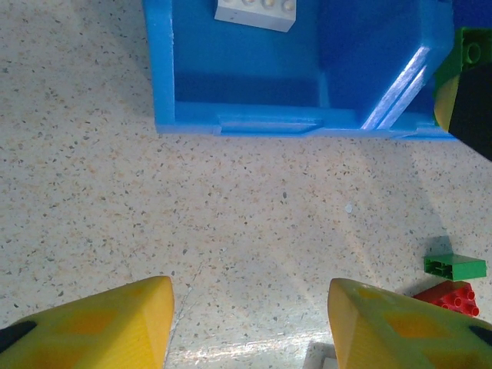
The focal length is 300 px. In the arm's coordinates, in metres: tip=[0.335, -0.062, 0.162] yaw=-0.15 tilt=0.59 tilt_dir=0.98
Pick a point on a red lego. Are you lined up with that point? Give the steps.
Red lego: pixel (455, 296)
Going straight down, the gripper lands at: (198, 237)
Gap right in the picture ≈ 0.234 m
Gap up in the picture ≈ -0.059 m
Picture right, in the arm's axes = (cos(yaw), sin(yaw)) = (cos(-0.15), sin(-0.15)) = (0.989, -0.149)
Picture up, in the arm's axes = (-sin(yaw), cos(yaw)) = (0.149, 0.989)
Move = gap right · picture right + gap up · picture up = 0.234 · (0.989, -0.149) + (-0.059) · (0.149, 0.989) = (0.223, -0.093) m
Goal = tip + move = (0.335, -0.062) + (0.223, -0.093) = (0.558, -0.155) m
Length of the move = √(0.223² + (-0.093)²) = 0.242 m
Lined up (within 0.02 m)? 0.242 ≥ 0.02, so no
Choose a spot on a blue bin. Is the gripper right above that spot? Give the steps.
Blue bin: pixel (349, 71)
Going straight down, the gripper lands at: (198, 237)
Gap right in the picture ≈ 0.105 m
Gap up in the picture ≈ 0.128 m
Picture right, in the arm's axes = (cos(yaw), sin(yaw)) = (cos(-0.15), sin(-0.15)) = (0.989, -0.149)
Picture up, in the arm's axes = (-sin(yaw), cos(yaw)) = (0.149, 0.989)
Move = gap right · picture right + gap up · picture up = 0.105 · (0.989, -0.149) + 0.128 · (0.149, 0.989) = (0.123, 0.111) m
Goal = tip + move = (0.335, -0.062) + (0.123, 0.111) = (0.458, 0.049) m
Length of the move = √(0.123² + 0.111²) = 0.166 m
Lined up (within 0.02 m)? 0.166 ≥ 0.02, so no
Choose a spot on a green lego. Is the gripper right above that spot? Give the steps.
Green lego: pixel (451, 267)
Going straight down, the gripper lands at: (198, 237)
Gap right in the picture ≈ 0.223 m
Gap up in the picture ≈ -0.029 m
Picture right, in the arm's axes = (cos(yaw), sin(yaw)) = (cos(-0.15), sin(-0.15)) = (0.989, -0.149)
Picture up, in the arm's axes = (-sin(yaw), cos(yaw)) = (0.149, 0.989)
Move = gap right · picture right + gap up · picture up = 0.223 · (0.989, -0.149) + (-0.029) · (0.149, 0.989) = (0.216, -0.062) m
Goal = tip + move = (0.335, -0.062) + (0.216, -0.062) = (0.551, -0.124) m
Length of the move = √(0.216² + (-0.062)²) = 0.225 m
Lined up (within 0.02 m)? 0.225 ≥ 0.02, so no
